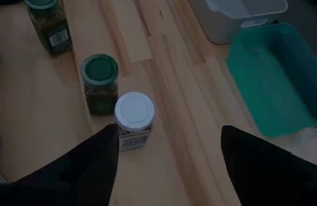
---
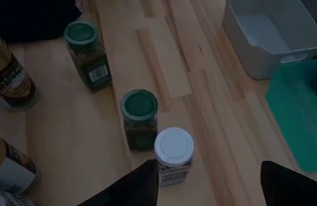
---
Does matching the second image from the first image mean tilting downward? no
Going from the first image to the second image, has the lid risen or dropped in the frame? dropped
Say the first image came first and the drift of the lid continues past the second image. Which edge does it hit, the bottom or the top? the bottom
